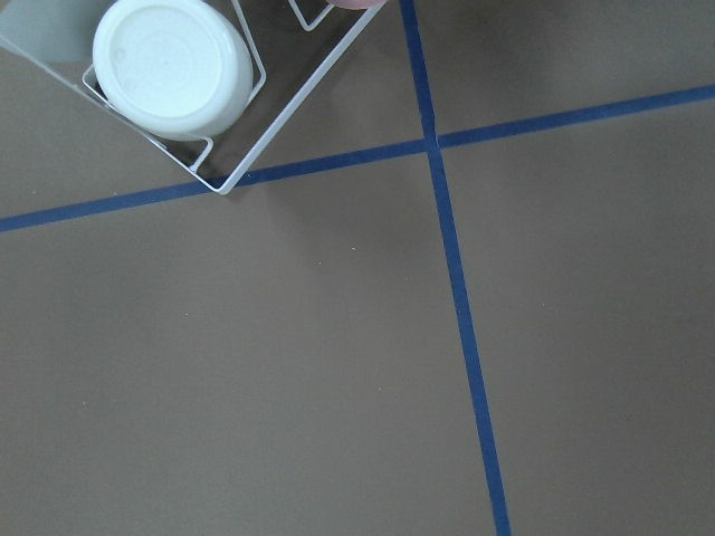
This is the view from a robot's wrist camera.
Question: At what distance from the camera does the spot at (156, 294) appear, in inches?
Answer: 14.7 in

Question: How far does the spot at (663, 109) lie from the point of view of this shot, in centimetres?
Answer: 35.8 cm

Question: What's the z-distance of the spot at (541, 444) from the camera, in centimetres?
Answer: 35.7 cm

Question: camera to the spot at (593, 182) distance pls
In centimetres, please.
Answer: 35.9 cm

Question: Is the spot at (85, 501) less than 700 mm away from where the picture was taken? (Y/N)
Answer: Y

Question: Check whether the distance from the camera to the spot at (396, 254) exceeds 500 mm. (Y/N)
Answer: N

